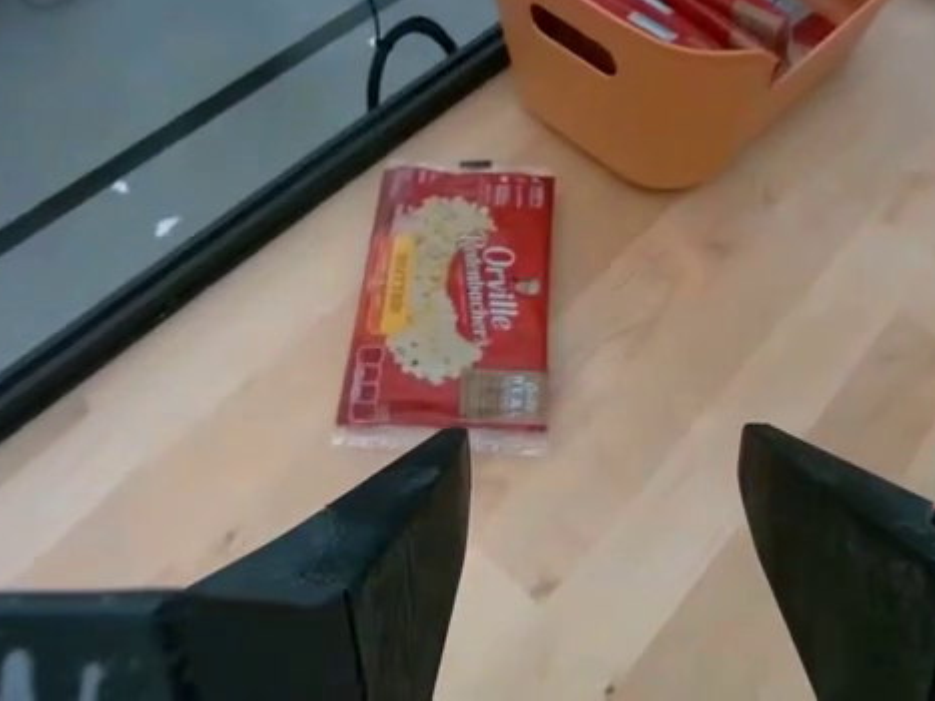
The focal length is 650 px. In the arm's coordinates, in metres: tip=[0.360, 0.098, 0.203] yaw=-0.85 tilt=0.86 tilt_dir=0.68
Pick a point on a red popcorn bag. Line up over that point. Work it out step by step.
Red popcorn bag: pixel (447, 359)
Going straight down, the gripper lands at: (555, 614)
Error right in the image ≈ -0.056 m
Error up in the image ≈ 0.120 m
Image right, in the arm's axes = (cos(yaw), sin(yaw)) = (cos(-0.85), sin(-0.85)) = (0.660, -0.751)
Image up, in the arm's axes = (-sin(yaw), cos(yaw)) = (0.751, 0.660)
Move = error right * image right + error up * image up = -0.056 * (0.660, -0.751) + 0.120 * (0.751, 0.660) = (0.053, 0.121) m
New position = tip + move = (0.360, 0.098) + (0.053, 0.121) = (0.413, 0.219) m
Distance to move = sqrt(0.053^2 + 0.121^2) = 0.132 m
Lined up before the move (within 0.02 m)? 0.132 >= 0.02, so no
